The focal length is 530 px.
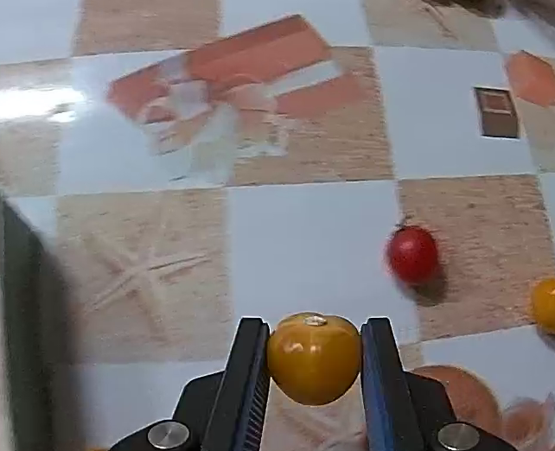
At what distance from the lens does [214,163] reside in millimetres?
202

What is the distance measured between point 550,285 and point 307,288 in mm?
91

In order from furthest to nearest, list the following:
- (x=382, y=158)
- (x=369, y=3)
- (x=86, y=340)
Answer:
(x=369, y=3)
(x=382, y=158)
(x=86, y=340)

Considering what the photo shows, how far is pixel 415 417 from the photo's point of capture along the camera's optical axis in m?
0.085

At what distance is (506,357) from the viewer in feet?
0.606

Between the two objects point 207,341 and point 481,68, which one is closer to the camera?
point 207,341

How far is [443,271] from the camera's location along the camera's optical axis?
0.194 m

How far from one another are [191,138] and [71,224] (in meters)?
0.057

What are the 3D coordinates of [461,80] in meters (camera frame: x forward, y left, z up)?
(0.222, -0.082, 0.065)

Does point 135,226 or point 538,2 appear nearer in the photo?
point 135,226

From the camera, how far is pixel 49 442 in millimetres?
164

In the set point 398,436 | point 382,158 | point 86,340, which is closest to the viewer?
point 398,436

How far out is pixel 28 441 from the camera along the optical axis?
14.4 cm

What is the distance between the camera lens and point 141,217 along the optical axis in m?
0.193

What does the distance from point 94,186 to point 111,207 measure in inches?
0.46

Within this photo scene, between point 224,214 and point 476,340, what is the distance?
105mm

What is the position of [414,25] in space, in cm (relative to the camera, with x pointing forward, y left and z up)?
(23.1, -6.3, 9.3)

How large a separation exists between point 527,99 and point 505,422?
0.470 ft

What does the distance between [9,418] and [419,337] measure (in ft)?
0.460

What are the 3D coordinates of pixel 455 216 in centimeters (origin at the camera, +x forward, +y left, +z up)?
(20.2, -7.0, 0.3)

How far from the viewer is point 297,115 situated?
0.691 feet

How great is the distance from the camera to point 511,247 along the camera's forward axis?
0.199 meters

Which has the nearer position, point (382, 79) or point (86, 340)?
point (86, 340)
